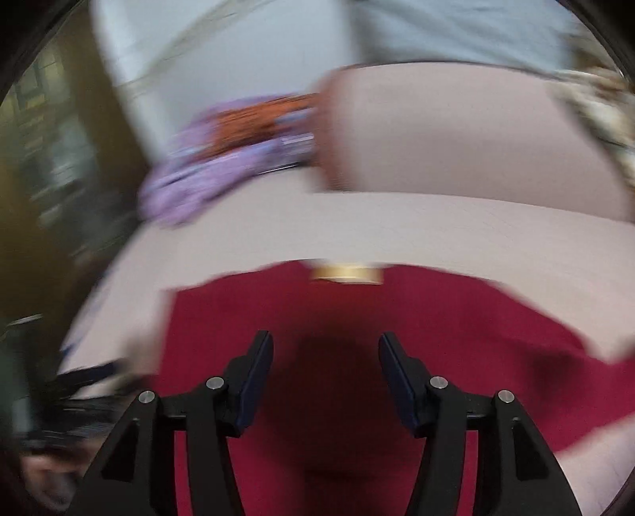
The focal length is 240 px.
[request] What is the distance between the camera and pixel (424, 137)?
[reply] About 31.0 cm.
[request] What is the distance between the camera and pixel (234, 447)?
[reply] About 15.2 cm.
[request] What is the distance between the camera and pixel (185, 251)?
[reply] About 38.5 cm.
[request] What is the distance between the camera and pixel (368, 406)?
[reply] About 16.2 cm.
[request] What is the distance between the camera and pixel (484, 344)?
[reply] About 15.7 cm.
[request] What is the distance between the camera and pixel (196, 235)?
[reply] About 40.5 cm.
